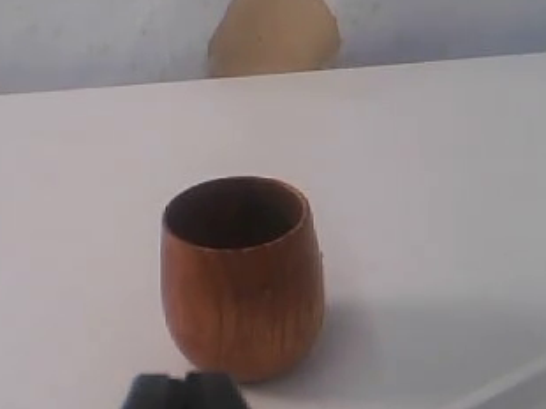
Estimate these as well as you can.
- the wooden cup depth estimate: 36.0 centimeters
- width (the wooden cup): 7.2 centimeters
